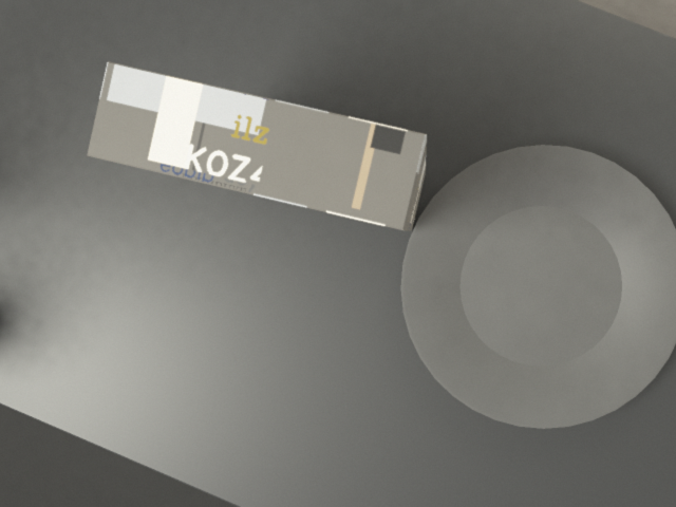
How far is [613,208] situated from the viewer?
679 mm

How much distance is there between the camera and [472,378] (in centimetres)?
69.4

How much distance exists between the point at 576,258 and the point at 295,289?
9.97 inches

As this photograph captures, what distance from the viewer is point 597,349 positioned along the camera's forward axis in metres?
0.689

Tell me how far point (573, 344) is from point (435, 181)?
0.623 ft

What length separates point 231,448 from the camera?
73.2 centimetres

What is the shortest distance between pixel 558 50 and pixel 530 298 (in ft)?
0.725

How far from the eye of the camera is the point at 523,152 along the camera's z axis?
0.679 metres

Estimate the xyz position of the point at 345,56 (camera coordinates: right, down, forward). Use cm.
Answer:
(0.7, -17.7, 71.1)

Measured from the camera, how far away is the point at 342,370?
71.9 centimetres

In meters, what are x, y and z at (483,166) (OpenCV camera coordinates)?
(0.127, -0.076, 0.684)

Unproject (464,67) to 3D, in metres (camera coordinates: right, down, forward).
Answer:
(0.113, -0.166, 0.700)

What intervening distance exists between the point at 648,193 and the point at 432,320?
0.216 metres

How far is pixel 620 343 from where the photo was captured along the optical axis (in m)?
0.684

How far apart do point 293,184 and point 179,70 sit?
13.71 inches

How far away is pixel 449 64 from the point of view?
701 mm

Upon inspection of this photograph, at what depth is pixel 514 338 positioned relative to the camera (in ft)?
2.290
